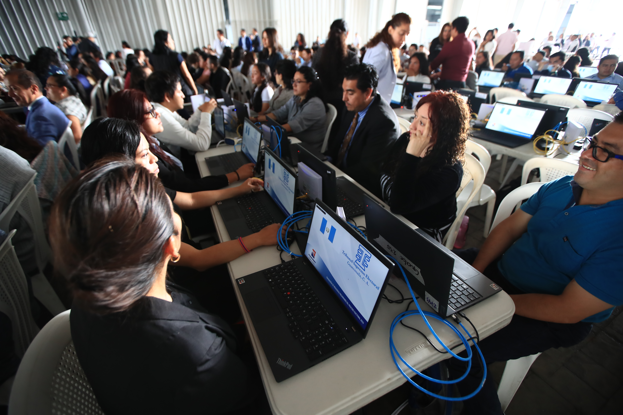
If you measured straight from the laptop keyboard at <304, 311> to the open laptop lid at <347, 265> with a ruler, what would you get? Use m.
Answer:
0.173 m
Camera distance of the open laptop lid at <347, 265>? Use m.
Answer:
0.776 m
